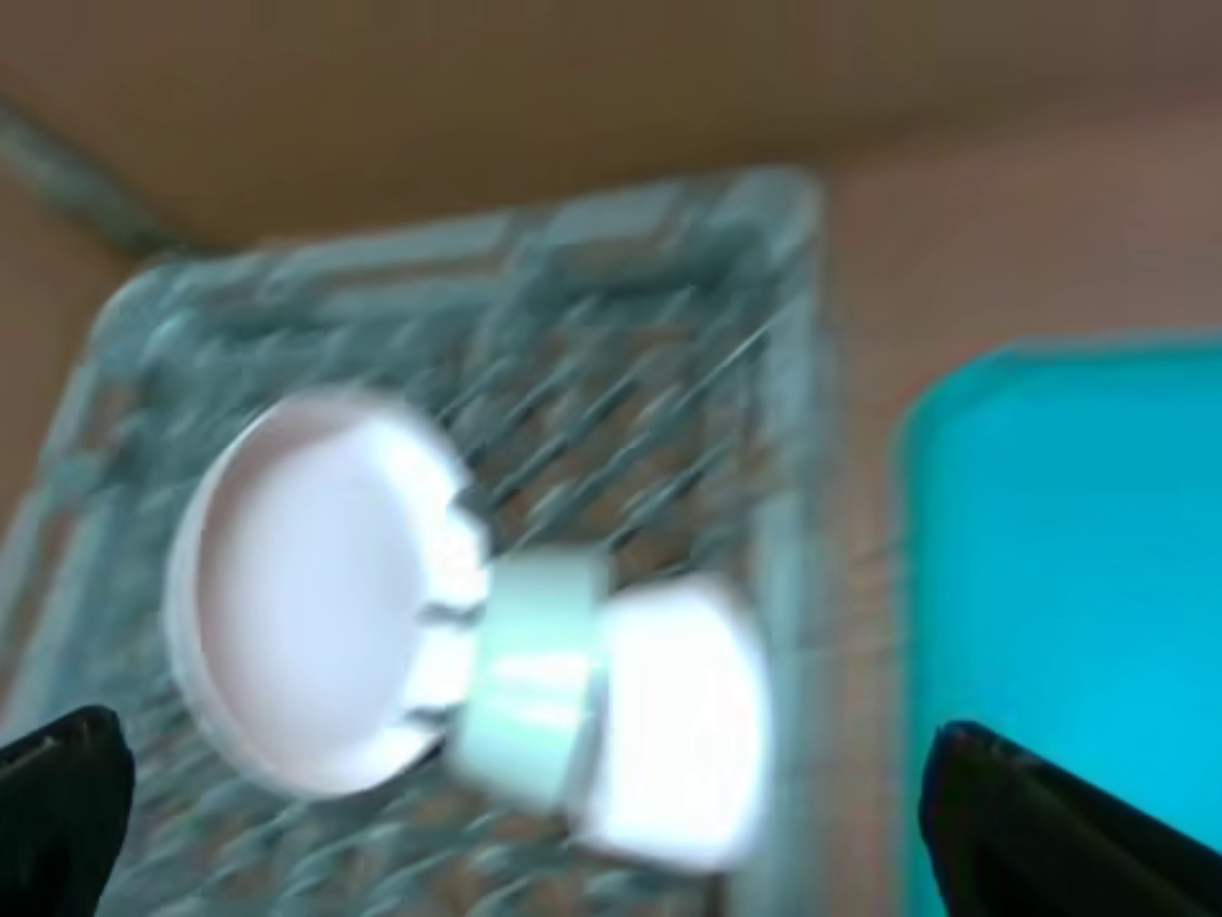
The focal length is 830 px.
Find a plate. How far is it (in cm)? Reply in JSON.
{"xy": [311, 587], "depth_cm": 40.9}
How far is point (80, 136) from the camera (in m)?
0.586
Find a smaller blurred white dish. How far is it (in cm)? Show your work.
Location: (668, 727)
Edge pixels: (664, 863), (704, 575)
Apparent size = √((704 − 664)² + (863 − 575)²) = 291 px
Actual size ≈ 11.3 cm
Depth = focal length × actual size / apparent size = 830 × 11.3 / 291 = 32.2 cm
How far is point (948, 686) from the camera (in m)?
0.378
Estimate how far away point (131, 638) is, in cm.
55.7
